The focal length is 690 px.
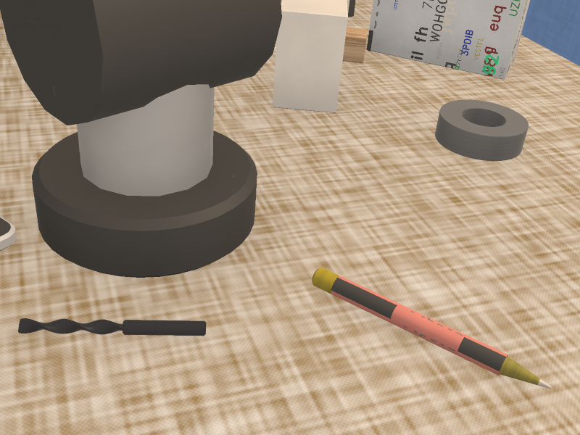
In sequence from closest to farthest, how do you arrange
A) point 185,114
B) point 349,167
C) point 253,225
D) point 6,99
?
point 185,114 → point 253,225 → point 349,167 → point 6,99

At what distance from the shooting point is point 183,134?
33.7 centimetres

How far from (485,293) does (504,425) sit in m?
0.09

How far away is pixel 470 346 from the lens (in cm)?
30.9

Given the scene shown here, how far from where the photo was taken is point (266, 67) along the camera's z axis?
606mm

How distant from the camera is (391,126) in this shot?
0.52 metres

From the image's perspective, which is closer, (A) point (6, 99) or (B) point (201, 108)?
(B) point (201, 108)

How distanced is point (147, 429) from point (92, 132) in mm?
146

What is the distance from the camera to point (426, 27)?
63.2 cm

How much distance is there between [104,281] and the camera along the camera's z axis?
0.34 m

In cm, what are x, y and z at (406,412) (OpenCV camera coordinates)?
(4.8, 8.1, 28.6)

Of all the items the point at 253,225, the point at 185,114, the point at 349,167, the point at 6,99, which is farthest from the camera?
the point at 6,99

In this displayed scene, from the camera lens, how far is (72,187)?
34.8cm

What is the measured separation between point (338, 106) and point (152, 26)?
0.912 ft

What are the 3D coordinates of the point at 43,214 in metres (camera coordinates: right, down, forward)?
(-0.124, -0.002, 0.347)

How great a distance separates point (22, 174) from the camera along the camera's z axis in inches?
16.63

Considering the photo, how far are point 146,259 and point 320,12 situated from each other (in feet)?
0.81

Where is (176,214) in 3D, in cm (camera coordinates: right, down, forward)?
(-5.5, -0.1, 33.4)

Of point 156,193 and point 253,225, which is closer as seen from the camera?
point 156,193

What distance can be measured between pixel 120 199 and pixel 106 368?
0.09 meters

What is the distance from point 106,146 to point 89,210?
0.03m

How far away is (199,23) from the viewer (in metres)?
0.30

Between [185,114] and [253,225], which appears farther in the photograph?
[253,225]
